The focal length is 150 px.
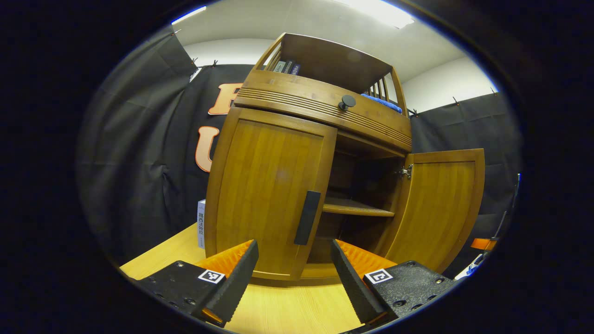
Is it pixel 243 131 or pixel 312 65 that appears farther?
pixel 312 65

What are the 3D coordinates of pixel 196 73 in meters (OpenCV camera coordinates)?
(-0.793, -0.890, 0.749)

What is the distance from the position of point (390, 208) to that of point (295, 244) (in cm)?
31.0

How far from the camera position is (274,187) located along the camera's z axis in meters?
0.303

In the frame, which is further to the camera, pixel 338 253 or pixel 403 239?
pixel 403 239

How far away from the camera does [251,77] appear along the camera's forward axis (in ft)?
0.973

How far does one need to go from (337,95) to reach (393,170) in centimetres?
31.5

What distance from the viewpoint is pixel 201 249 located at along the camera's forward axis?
1.431ft

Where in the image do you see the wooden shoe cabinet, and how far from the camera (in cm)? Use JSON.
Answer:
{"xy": [325, 115], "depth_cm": 30.6}

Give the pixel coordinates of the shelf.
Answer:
[355, 207]

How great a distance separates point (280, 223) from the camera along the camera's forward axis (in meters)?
0.306

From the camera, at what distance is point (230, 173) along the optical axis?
0.284 metres

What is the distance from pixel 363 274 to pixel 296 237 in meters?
0.248

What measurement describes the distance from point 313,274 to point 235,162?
0.478 metres

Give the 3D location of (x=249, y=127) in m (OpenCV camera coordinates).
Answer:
(-0.094, -0.101, 0.287)

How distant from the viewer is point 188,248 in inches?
15.93

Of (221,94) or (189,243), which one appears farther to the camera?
(221,94)

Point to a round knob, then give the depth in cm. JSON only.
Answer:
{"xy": [347, 102], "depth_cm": 29.1}

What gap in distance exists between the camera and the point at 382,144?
33.4cm

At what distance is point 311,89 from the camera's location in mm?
307

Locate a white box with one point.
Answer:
(201, 223)
